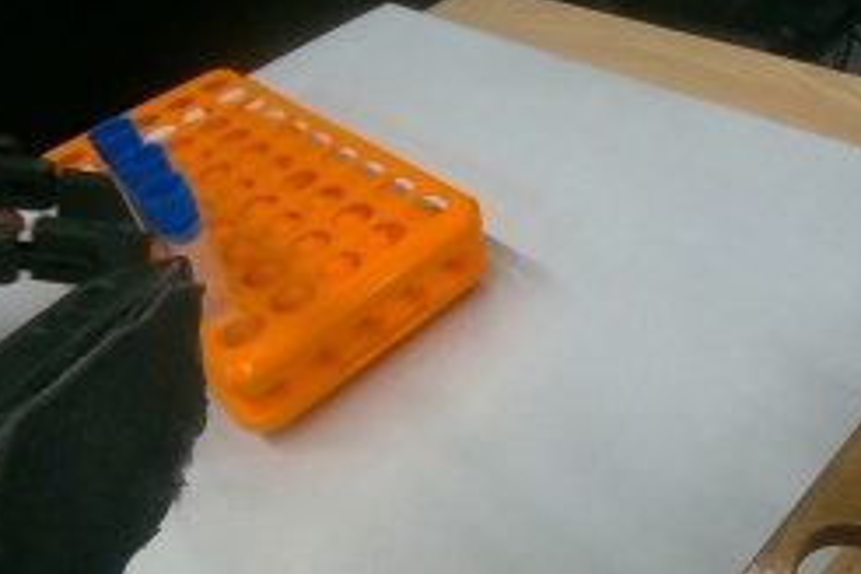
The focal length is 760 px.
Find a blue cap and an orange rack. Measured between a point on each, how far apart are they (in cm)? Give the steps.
Blue cap: at (166, 201), depth ≈ 23.1 cm
Orange rack: at (348, 236), depth ≈ 31.3 cm
Offset in the image plane ≈ 4.1 cm
Depth offset = 31.3 − 23.1 = 8.2 cm
Total distance = √(offset in the image plane² + depth offset²) = √(4.1² + 8.2²) = 9.2 cm
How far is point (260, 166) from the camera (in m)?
0.368
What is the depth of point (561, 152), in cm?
41.9
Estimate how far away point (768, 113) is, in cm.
45.0
